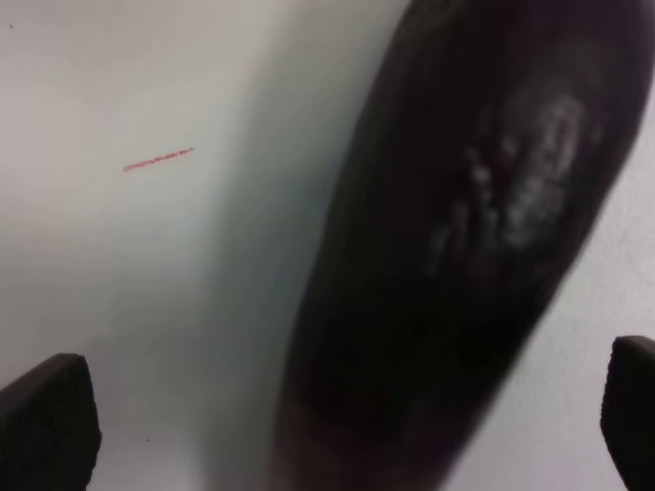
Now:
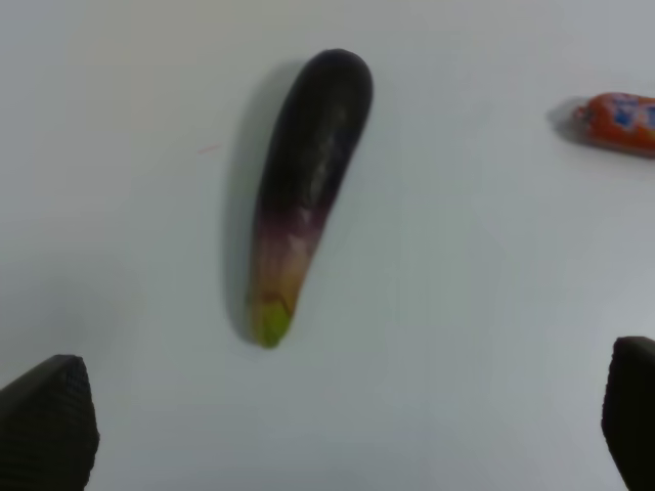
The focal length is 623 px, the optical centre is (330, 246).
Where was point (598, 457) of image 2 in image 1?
out of view
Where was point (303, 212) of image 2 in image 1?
[422, 422]
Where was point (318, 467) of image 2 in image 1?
out of view
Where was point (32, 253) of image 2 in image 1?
out of view
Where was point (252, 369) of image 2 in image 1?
out of view
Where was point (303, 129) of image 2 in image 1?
[446, 184]
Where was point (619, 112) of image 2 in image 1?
out of view
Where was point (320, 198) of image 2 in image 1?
[473, 381]
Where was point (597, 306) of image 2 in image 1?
out of view
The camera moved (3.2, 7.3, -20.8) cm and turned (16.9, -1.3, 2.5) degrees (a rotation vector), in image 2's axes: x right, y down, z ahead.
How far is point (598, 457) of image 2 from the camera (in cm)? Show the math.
In image 1: out of view, so can't triangulate
Depth by eye: about 32.9 cm
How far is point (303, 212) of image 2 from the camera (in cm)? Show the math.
In image 1: (422, 422)
Lens distortion: small
Corrected for the turn = (422, 422) rotated by (-16.9, 1.3, -2.5) degrees = (464, 641)
Disparity in y = 641 - 212 = 429 px
Pixels from centre = 641 - 246 = 395 px
Depth = (focal length * move down - pixels from centre * move ahead) / disparity = (623 * 7.3 - 395 * (-20.8)) / 429 = (4547.9 - (-8216)) / 429 = 12763.9 / 429 = 29.8 cm
